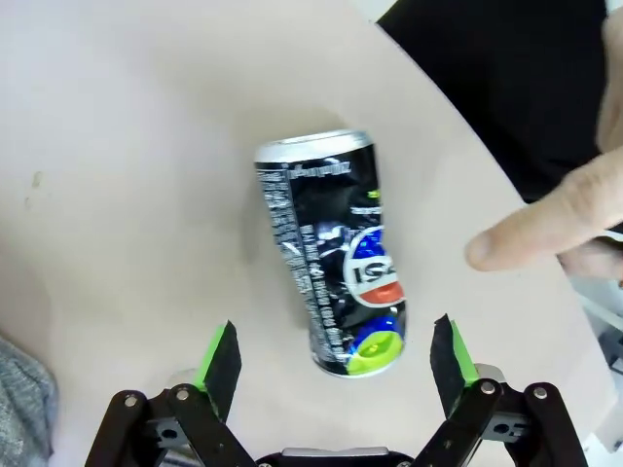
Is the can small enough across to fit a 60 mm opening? yes
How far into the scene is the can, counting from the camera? 143 mm
